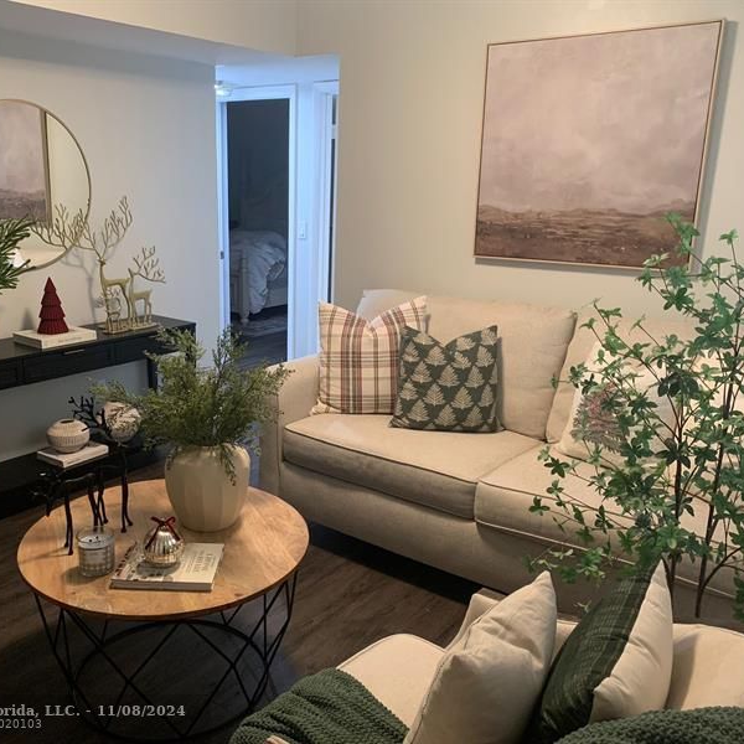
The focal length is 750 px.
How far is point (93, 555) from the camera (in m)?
1.877
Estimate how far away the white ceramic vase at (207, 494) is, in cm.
205.1
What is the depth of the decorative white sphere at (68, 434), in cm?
340.1
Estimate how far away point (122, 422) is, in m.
3.447
